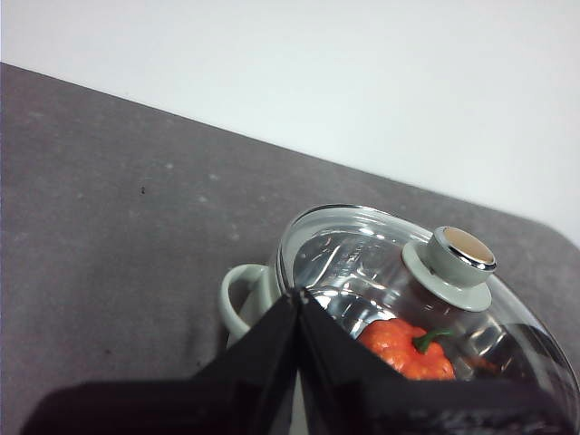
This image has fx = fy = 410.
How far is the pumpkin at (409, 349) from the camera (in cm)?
32.7
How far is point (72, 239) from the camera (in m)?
0.415
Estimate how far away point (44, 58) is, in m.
0.676
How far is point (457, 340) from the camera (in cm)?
36.7
